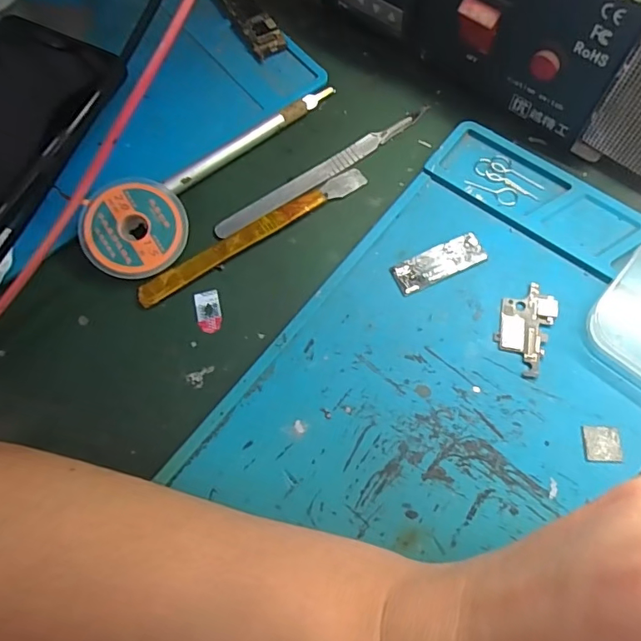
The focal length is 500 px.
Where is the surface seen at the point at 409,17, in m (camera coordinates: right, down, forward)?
(0.043, -0.147, 0.233)

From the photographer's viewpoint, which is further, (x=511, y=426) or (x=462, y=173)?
(x=462, y=173)

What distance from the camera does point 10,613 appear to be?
0.457 ft

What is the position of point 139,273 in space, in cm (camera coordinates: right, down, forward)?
(-8.0, -2.1, 22.8)

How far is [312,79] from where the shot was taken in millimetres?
268

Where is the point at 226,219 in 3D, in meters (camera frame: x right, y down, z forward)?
(-0.044, -0.048, 0.239)

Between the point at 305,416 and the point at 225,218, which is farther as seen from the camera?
the point at 225,218

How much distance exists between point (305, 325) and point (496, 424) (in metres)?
0.09

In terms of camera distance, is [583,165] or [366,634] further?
[583,165]

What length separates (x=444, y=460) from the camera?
0.641 ft

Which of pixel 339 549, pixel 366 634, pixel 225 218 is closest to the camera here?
pixel 366 634

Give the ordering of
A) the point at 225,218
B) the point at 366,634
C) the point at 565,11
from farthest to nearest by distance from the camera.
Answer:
the point at 225,218
the point at 565,11
the point at 366,634

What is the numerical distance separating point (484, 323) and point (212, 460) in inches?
4.98

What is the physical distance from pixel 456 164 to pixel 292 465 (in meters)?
0.16

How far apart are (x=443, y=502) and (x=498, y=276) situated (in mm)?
100

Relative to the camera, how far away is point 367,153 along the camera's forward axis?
25.2 centimetres

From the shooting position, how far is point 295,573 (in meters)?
0.14

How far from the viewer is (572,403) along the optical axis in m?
0.20

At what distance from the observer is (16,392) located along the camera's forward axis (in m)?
0.23

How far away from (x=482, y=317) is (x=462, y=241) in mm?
37

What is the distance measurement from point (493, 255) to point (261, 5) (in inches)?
7.70

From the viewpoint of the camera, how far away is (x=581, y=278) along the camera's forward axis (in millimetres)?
217

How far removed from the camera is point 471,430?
0.20 metres
